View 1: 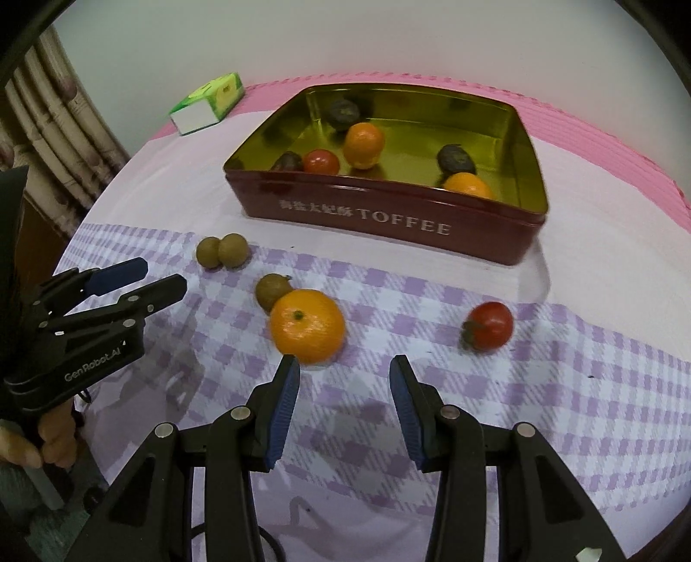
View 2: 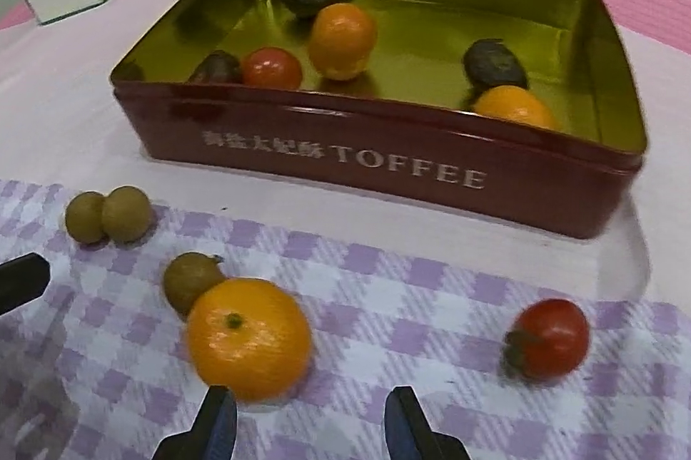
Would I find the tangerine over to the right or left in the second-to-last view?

right

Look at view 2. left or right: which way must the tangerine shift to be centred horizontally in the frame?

left

